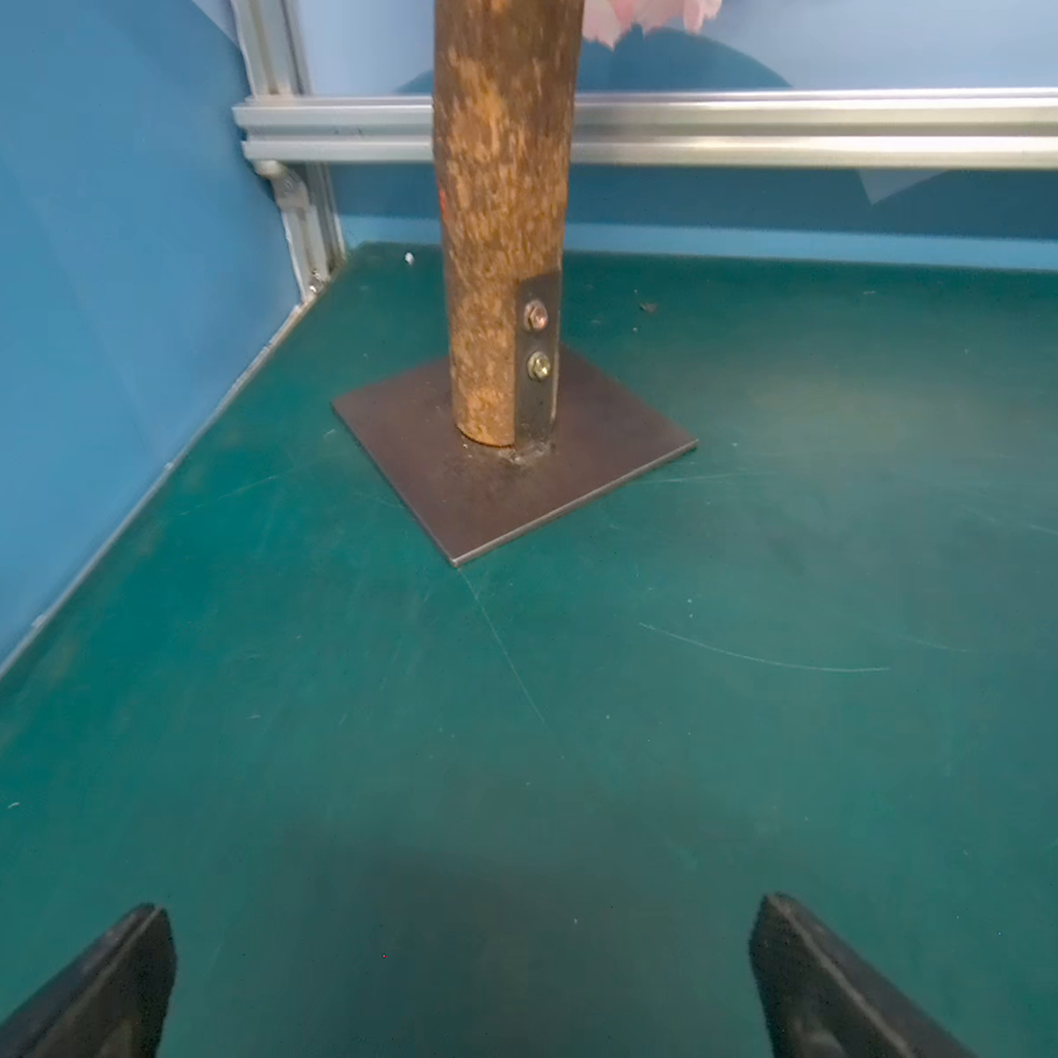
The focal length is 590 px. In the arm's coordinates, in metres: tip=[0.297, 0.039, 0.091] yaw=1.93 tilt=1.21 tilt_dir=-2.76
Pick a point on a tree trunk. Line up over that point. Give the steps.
Tree trunk: at (505, 219)
Where the gripper would land: (485, 983)
Gap right in the picture ~ 0.018 m
Gap up in the picture ~ 0.213 m
Picture right, in the arm's axes = (cos(yaw), sin(yaw)) = (cos(1.93), sin(1.93)) = (-0.352, 0.936)
Picture up, in the arm's axes = (-sin(yaw), cos(yaw)) = (-0.936, -0.352)
Move = gap right * picture right + gap up * picture up = 0.018 * (-0.352, 0.936) + 0.213 * (-0.936, -0.352) = (-0.206, -0.058) m
New position = tip + move = (0.297, 0.039) + (-0.206, -0.058) = (0.091, -0.019) m
Length of the move = sqrt((-0.206)**2 + (-0.058)**2) = 0.214 m
Lined up to begin with (within 0.02 m)? 0.214 >= 0.02, so no
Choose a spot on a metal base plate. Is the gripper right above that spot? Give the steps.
Metal base plate: at (505, 477)
Where the gripper would land: (485, 983)
Gap right in the picture ~ 0.016 m
Gap up in the picture ~ 0.195 m
Picture right, in the arm's axes = (cos(yaw), sin(yaw)) = (cos(1.93), sin(1.93)) = (-0.352, 0.936)
Picture up, in the arm's axes = (-sin(yaw), cos(yaw)) = (-0.936, -0.352)
Move = gap right * picture right + gap up * picture up = 0.016 * (-0.352, 0.936) + 0.195 * (-0.936, -0.352) = (-0.188, -0.054) m
New position = tip + move = (0.297, 0.039) + (-0.188, -0.054) = (0.109, -0.015) m
Length of the move = sqrt((-0.188)**2 + (-0.054)**2) = 0.196 m
Lined up (within 0.02 m)? 0.196 >= 0.02, so no
